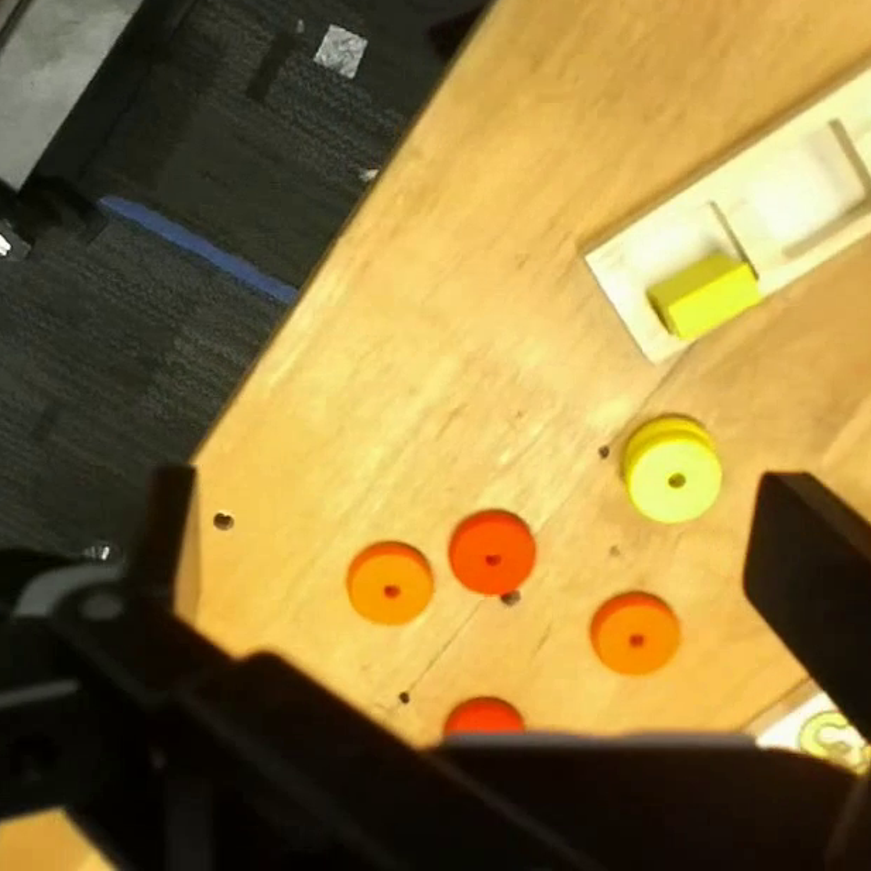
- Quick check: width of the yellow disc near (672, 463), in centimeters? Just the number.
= 3.6
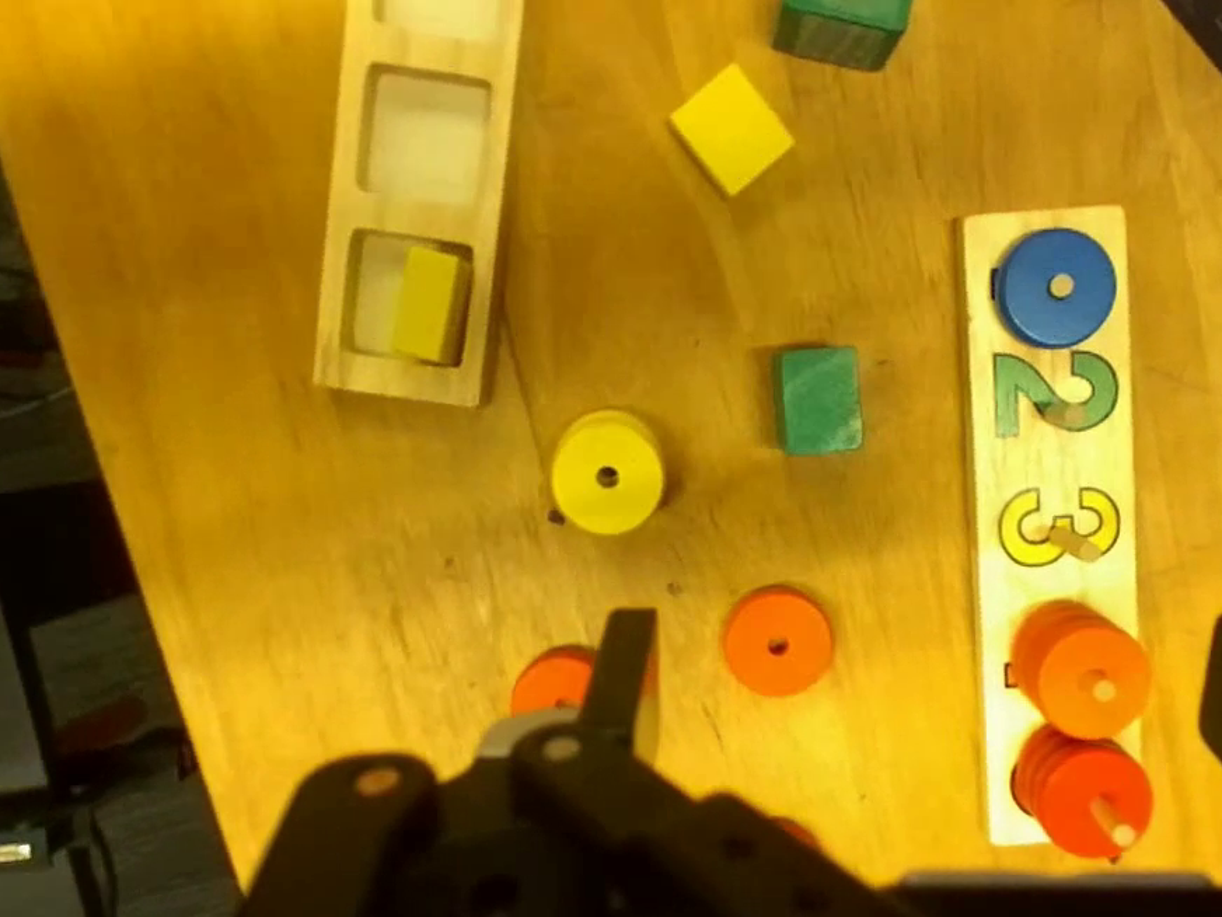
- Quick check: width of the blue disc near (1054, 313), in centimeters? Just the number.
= 3.9
